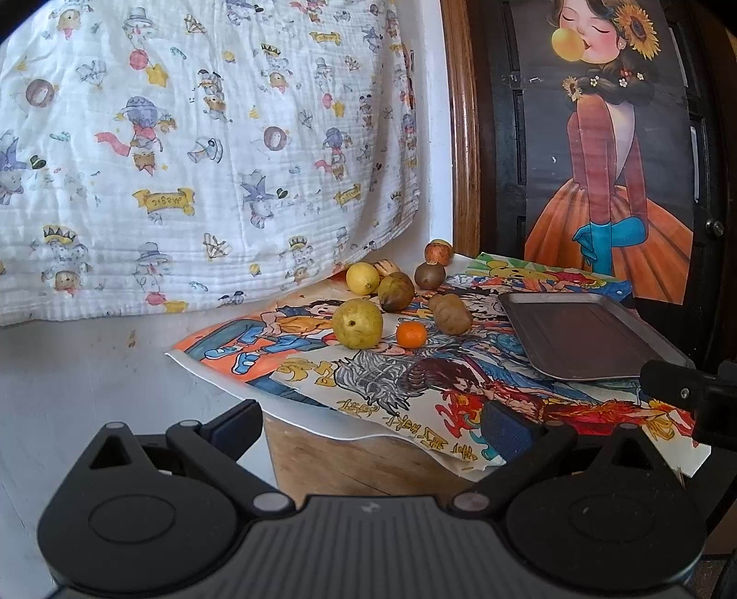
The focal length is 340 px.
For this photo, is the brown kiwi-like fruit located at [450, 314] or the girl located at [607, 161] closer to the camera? The brown kiwi-like fruit.
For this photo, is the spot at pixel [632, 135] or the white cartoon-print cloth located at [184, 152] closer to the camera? The white cartoon-print cloth located at [184, 152].
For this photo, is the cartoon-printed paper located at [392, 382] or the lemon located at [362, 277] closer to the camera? The cartoon-printed paper.
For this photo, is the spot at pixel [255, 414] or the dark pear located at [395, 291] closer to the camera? The spot at pixel [255, 414].
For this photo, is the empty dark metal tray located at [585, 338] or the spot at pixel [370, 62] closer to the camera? The empty dark metal tray located at [585, 338].
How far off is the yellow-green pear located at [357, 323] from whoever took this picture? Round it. Roughly 33 cm.
